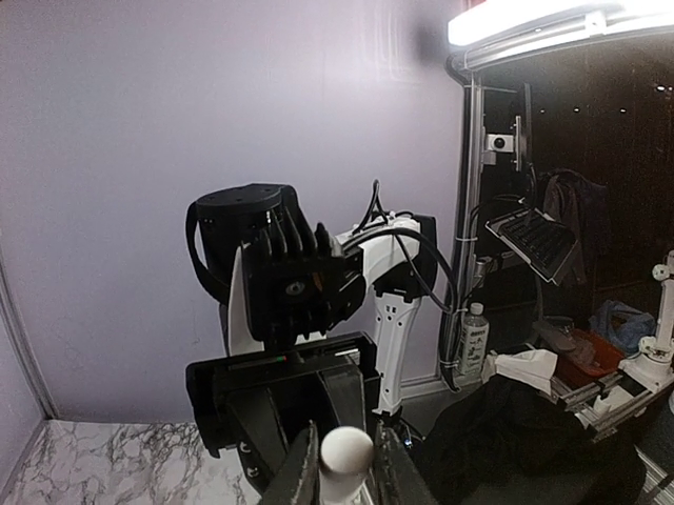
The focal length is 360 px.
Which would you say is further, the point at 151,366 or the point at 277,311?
the point at 151,366

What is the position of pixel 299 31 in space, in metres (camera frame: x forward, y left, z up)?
(0.543, 0.079, 0.407)

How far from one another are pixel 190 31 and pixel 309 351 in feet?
1.990

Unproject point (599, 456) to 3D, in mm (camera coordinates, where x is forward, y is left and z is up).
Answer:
(495, -498, -383)

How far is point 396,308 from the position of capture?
20.17 inches

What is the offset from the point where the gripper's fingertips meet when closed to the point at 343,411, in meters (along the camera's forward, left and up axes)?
(0.053, 0.001, -0.014)

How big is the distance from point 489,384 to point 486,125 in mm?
528

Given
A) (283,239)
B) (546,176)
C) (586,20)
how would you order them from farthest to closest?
(546,176), (586,20), (283,239)

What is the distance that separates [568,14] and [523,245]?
44.0 cm

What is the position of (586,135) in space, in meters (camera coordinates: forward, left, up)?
(1.728, -1.471, 0.754)

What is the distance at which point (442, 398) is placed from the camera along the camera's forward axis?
76.7 cm

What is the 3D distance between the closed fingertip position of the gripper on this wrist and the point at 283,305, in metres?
0.058

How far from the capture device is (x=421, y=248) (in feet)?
1.563

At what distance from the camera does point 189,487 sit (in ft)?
1.649

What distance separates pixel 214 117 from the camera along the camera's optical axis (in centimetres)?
56.0

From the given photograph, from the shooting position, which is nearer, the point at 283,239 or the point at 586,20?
the point at 283,239

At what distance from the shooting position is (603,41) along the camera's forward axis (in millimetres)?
294

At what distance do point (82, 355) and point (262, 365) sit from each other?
721mm

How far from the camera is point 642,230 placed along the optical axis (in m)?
2.110

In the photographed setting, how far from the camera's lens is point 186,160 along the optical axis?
0.570m

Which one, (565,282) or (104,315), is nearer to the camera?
(104,315)

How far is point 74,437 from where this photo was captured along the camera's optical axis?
0.558 m

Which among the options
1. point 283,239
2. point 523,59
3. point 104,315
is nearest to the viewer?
point 283,239

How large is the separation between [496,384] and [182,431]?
66.0 cm

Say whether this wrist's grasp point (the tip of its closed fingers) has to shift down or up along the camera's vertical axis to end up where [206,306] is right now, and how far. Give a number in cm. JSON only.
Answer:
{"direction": "down", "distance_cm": 4.0}

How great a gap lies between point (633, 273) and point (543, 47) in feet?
8.902

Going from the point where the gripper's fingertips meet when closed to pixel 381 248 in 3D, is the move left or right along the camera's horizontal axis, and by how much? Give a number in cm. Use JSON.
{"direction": "right", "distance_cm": 4.1}
